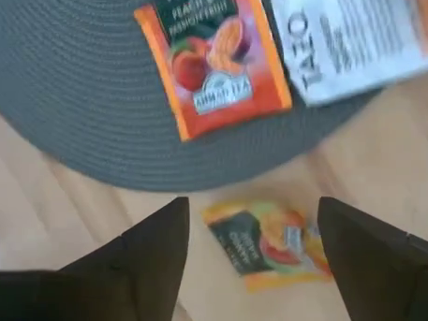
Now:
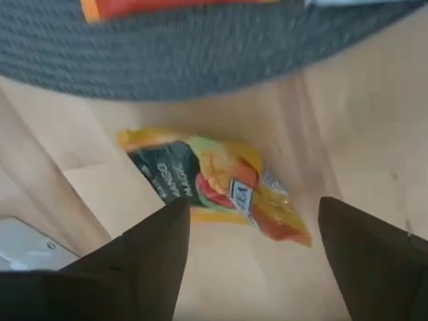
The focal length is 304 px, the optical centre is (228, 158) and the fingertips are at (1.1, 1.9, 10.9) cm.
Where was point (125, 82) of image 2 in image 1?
[204, 177]
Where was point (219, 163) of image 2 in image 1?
[274, 218]
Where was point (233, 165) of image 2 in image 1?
[284, 217]
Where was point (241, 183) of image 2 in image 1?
[291, 225]
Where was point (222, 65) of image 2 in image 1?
[266, 154]
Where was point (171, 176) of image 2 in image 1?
[241, 242]
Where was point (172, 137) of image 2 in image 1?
[239, 207]
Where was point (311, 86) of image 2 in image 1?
[326, 155]
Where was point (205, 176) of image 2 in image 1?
[266, 236]
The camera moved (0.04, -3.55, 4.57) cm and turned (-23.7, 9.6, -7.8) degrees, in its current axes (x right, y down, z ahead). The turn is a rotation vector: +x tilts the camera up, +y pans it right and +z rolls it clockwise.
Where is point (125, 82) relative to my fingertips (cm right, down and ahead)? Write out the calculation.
Same point in image 1: (204, 177)
Lens distortion: small
Corrected for the turn = (204, 177) rotated by (23.7, -9.6, 7.8) degrees = (154, 38)
Parallax in y = 38 − 82 = -44 px
Pixels from centre = 38 − 158 = -120 px
Depth = (focal length × move down − pixels from centre × move ahead) ÷ parallax = (304 × (-3.55) − (-120) × 4.57) ÷ (-44) = (-1079.2 − (-548.4)) ÷ (-44) = -530.8 ÷ (-44) = 12.1 cm
Right of the camera = (x − centre x) × depth ÷ focal length = (125 − 228) × 12.1 ÷ 304 = -4.1 cm
Down from the camera = (y − centre y) × depth ÷ focal length = (82 − 158) × 12.1 ÷ 304 = -3.0 cm
From the fingertips = (right, down, depth) − fingertips = (-4.1, -3.0, 12.1) − (1.1, 1.9, 10.9) = (-5.2, -4.9, 1.2) cm
Would closing now pinch that exact spot? no
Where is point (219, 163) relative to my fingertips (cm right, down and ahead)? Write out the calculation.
Same point in image 1: (274, 218)
Lens distortion: small
Corrected for the turn = (274, 218) rotated by (23.7, -9.6, 7.8) degrees = (222, 93)
Parallax in y = 93 − 163 = -70 px
Pixels from centre = 93 − 158 = -65 px
Depth = (focal length × move down − pixels from centre × move ahead) ÷ parallax = (304 × (-3.55) − (-65) × 4.57) ÷ (-70) = (-1079.2 − (-297.05)) ÷ (-70) = -782.15 ÷ (-70) = 11.2 cm
Right of the camera = (x − centre x) × depth ÷ focal length = (219 − 228) × 11.2 ÷ 304 = -0.3 cm
Down from the camera = (y − centre y) × depth ÷ focal length = (163 − 158) × 11.2 ÷ 304 = 0.2 cm
From the fingertips = (right, down, depth) − fingertips = (-0.3, 0.2, 11.2) − (1.1, 1.9, 10.9) = (-1.4, -1.7, 0.3) cm
Would closing now pinch that exact spot? maybe
